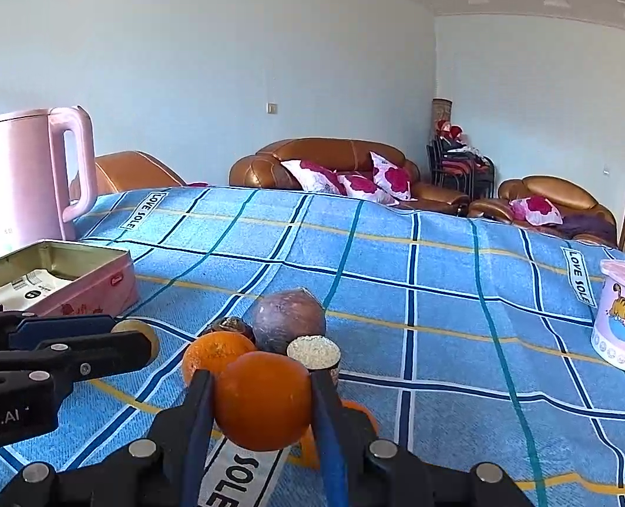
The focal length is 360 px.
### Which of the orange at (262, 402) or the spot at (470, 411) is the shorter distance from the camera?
It's the orange at (262, 402).

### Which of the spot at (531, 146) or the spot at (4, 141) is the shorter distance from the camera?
It's the spot at (4, 141).

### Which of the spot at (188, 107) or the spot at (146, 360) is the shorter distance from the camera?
It's the spot at (146, 360).

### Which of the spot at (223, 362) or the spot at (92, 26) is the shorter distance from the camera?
It's the spot at (223, 362).

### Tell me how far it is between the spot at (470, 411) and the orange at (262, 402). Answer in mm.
Roughly 159 millimetres in a straight line.

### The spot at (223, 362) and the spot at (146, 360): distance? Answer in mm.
Close to 48 millimetres.

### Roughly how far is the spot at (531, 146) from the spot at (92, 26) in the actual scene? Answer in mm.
Best guess: 4263 millimetres.

